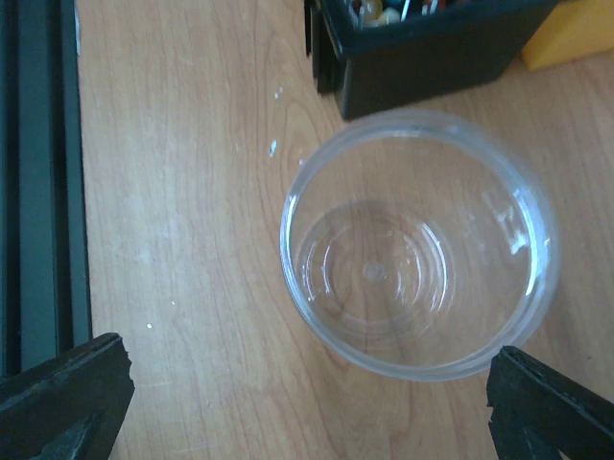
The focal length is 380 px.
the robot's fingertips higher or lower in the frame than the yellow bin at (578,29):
lower
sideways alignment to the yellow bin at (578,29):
right: 5.5 inches
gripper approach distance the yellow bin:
6.1 inches
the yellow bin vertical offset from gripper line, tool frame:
up: 3.2 inches
